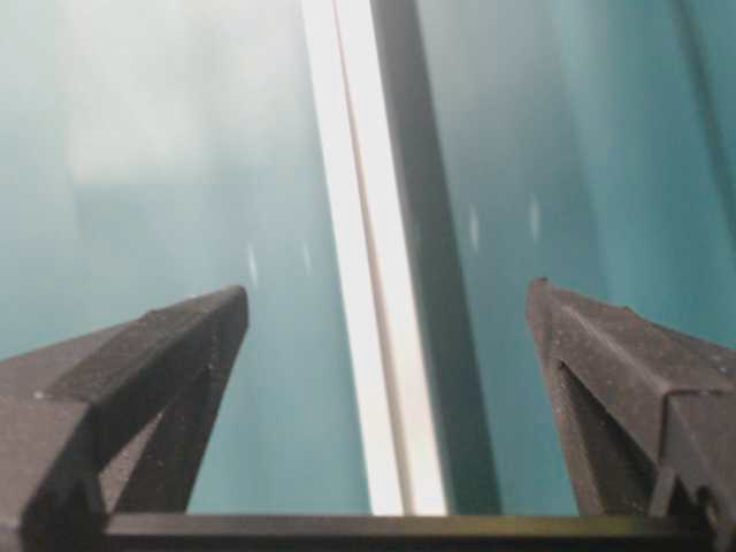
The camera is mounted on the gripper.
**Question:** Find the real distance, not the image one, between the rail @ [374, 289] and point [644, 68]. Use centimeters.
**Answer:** Looks like 17.8 centimeters.

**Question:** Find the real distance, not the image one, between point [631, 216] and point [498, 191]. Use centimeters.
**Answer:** Looks like 6.6 centimeters.

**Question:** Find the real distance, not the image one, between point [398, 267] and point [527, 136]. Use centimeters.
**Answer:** Looks like 9.5 centimeters.

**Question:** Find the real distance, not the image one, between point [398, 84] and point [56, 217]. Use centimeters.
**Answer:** Looks like 20.0 centimeters.

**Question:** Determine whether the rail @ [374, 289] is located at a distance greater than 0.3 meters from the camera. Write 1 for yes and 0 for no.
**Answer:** 1

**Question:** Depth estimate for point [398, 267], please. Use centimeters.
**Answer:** Estimated at 37.1 centimeters.

